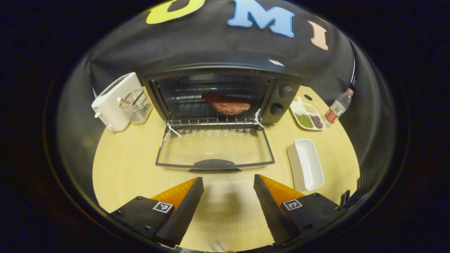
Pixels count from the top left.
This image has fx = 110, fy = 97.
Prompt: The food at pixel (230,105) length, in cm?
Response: Maybe 12.3 centimeters.

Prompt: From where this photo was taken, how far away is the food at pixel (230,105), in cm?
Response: 28.2 centimeters from the camera.

